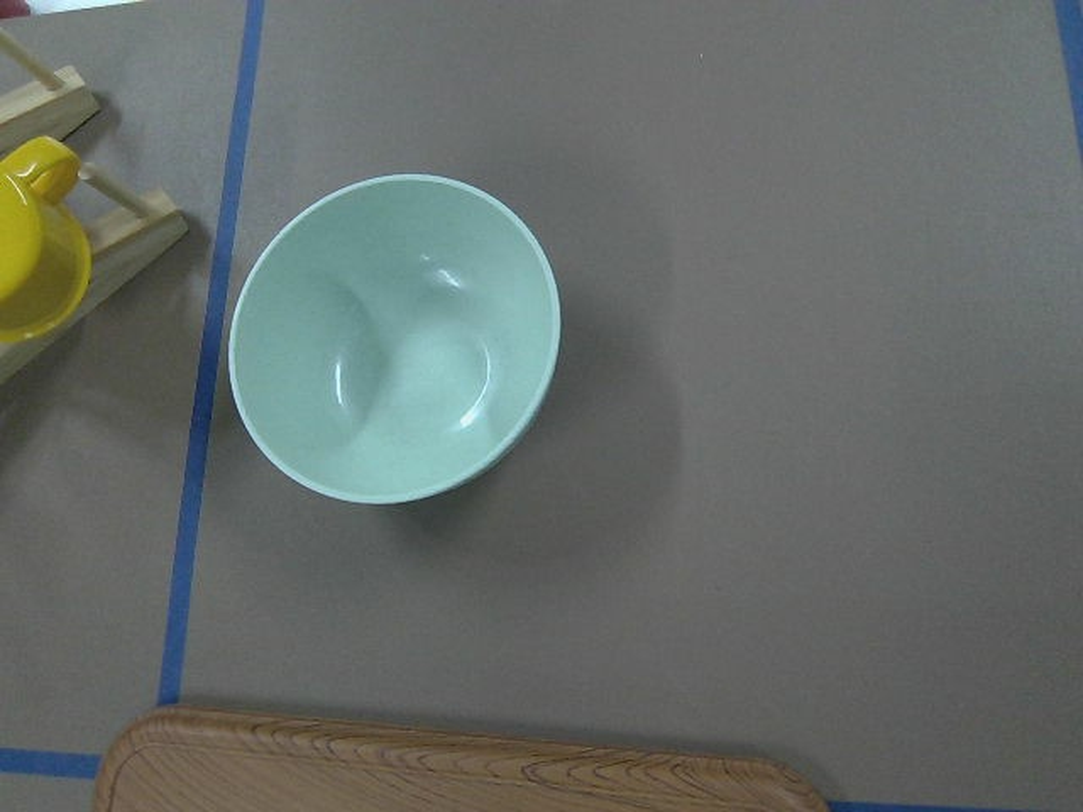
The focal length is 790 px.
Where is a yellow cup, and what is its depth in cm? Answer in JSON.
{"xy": [43, 241], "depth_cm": 31.6}
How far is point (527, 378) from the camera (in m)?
0.319
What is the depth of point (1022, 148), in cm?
33.9
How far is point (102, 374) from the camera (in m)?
0.393
